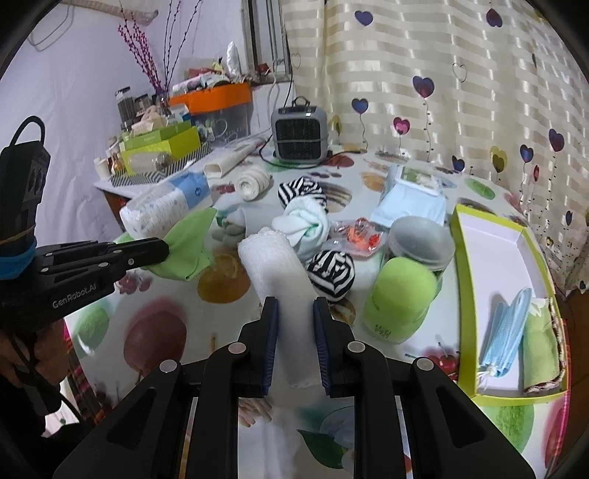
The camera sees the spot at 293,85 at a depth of 56.4 centimeters.
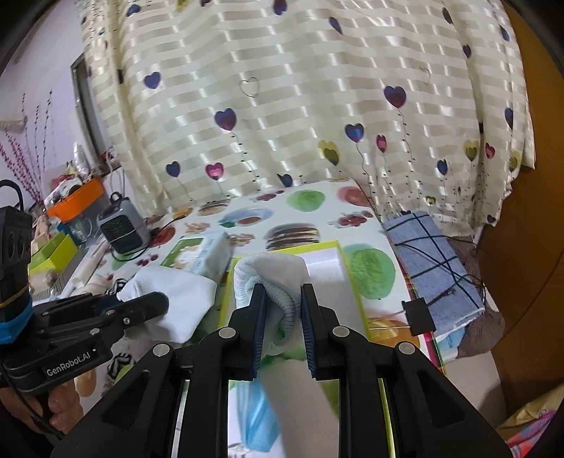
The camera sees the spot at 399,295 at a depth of 23.4 centimeters.
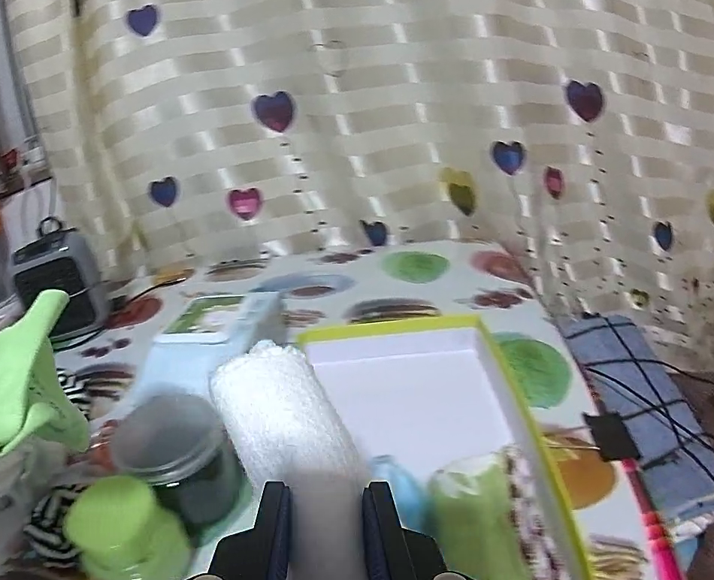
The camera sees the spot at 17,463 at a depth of 23.5 centimeters.
